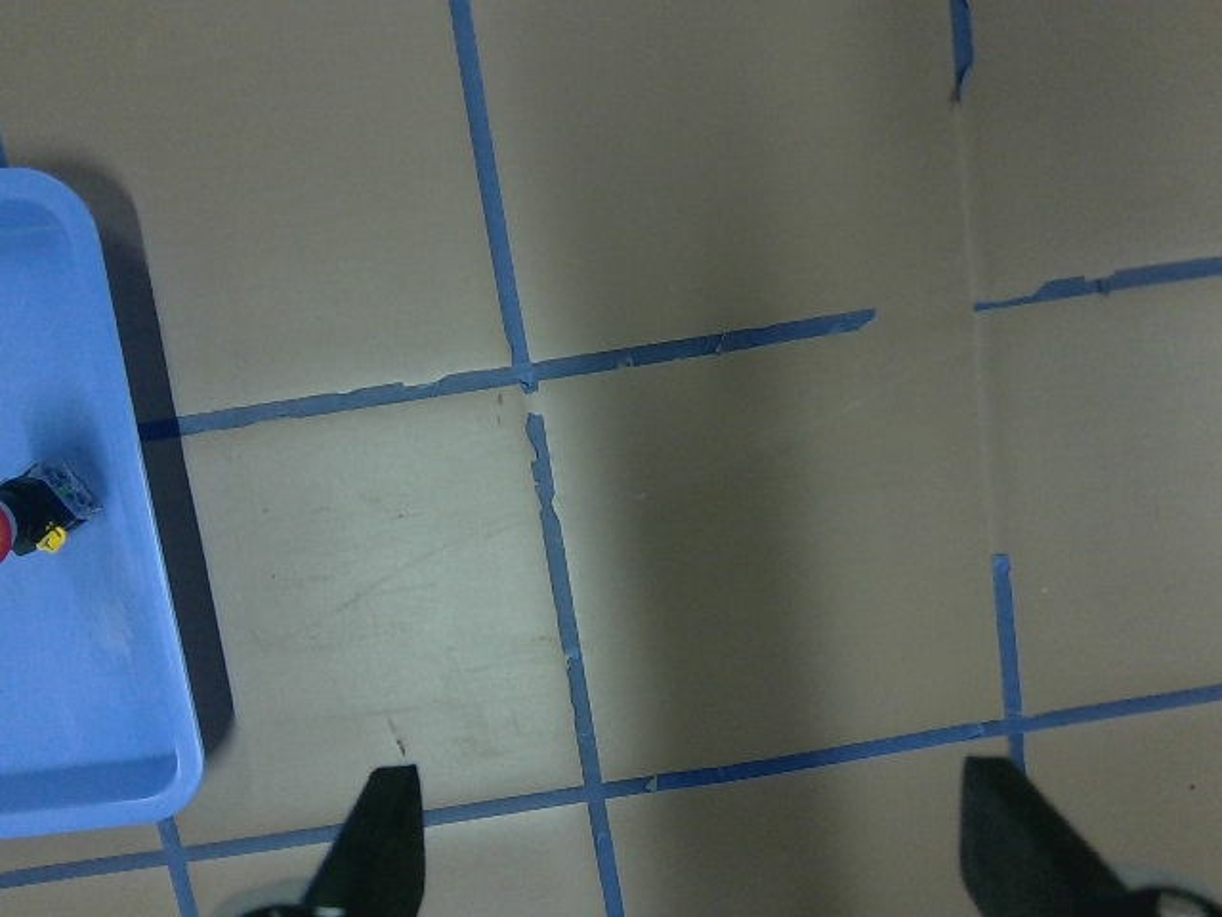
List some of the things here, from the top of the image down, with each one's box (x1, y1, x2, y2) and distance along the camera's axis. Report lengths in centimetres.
- blue plastic tray: [0, 168, 202, 837]; 48.1 cm
- small black object: [0, 464, 97, 556]; 42.7 cm

